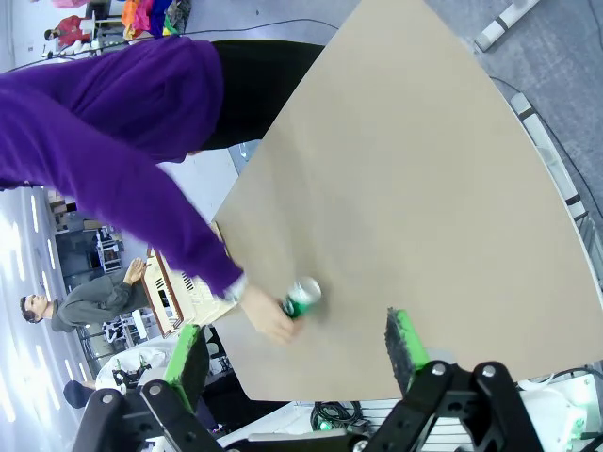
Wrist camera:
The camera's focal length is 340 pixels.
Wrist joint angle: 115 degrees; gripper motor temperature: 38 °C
what's the real distance the green can seen at (303, 297) to the surface at (124, 277)
In inches, please.
63
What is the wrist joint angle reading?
The wrist joint angle is 115 degrees.
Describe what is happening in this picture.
Seen sideways from between a gripper's jaws, a person reaches over a beige table with a hand at a small drinks can, while other people and equipment are in the room behind.
What's the straight distance from the surface at (302, 218) over to the surface at (275, 413)? In inches, please.
77
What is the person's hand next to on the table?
A green and silver can
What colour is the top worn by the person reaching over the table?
The person's top is purple.
I want to know how far the green can seen at (303, 297) is from the camera. In inches, please.
26
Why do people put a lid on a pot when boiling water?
A lid keeps the heat in, so the water boils faster.
How far into the scene is the surface at (302, 218), counting from the camera? In inches, please.
27
